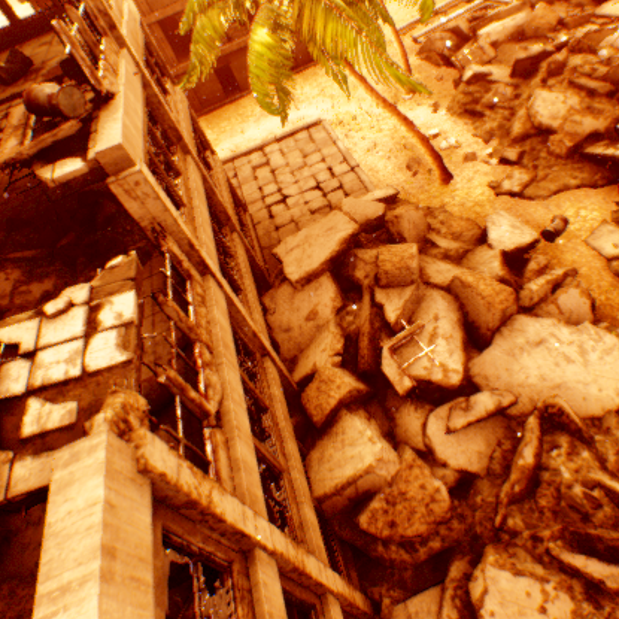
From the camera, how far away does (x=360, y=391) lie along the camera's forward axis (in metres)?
12.3

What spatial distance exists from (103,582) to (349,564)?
30.3ft

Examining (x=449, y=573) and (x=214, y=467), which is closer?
(x=214, y=467)

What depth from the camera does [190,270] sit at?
876 centimetres

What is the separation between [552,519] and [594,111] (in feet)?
47.4

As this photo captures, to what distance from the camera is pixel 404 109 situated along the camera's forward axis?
74.8 feet

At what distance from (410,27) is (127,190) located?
2816 cm

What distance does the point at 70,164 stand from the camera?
25.1 ft

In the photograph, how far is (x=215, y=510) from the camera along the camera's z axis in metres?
5.31

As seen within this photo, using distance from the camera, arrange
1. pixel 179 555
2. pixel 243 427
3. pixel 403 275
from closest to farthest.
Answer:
pixel 179 555, pixel 243 427, pixel 403 275

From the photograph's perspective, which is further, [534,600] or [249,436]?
[534,600]

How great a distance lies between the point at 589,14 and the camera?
2100 centimetres

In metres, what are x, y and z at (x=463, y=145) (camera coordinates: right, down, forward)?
(6.46, -6.92, 18.95)

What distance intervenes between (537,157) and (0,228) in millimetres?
17933

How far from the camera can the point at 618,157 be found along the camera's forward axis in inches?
573

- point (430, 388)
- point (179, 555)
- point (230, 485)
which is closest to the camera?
point (179, 555)

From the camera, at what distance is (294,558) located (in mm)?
7240

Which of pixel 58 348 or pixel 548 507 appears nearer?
pixel 58 348

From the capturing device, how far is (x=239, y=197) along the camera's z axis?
20.0m

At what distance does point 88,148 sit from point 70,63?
3155mm

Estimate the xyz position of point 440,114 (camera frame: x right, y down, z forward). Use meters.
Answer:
(6.07, -9.04, 20.70)

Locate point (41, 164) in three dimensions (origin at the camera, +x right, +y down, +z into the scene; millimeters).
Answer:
(-4461, -2458, 7962)

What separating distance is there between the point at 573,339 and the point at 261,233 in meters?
12.3
